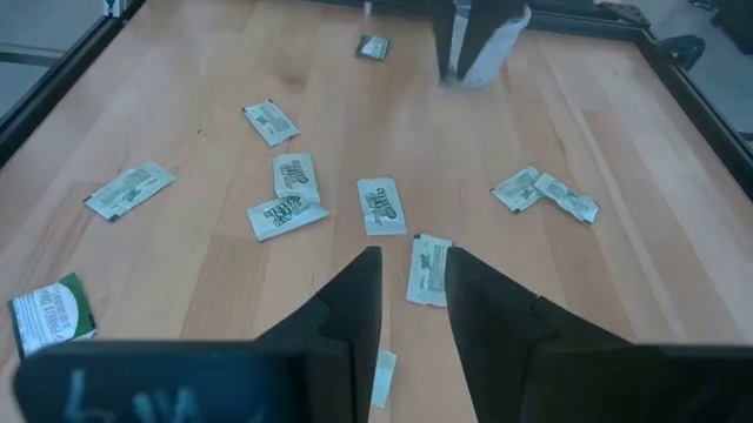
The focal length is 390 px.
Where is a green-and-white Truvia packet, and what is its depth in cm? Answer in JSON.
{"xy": [280, 215], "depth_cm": 31.7}
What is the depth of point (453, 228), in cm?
33.2
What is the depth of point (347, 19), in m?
0.535
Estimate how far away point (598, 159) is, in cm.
41.0
